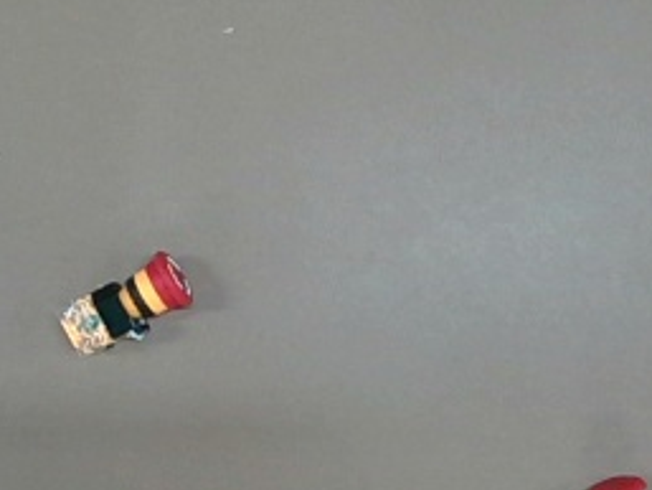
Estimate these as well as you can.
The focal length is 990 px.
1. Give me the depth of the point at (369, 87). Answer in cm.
64.2
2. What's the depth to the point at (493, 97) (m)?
0.640
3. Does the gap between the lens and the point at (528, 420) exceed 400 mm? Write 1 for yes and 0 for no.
1
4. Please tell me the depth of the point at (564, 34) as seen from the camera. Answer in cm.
64.2
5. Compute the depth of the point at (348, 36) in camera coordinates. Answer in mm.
644
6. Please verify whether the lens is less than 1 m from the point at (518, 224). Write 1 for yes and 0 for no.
1
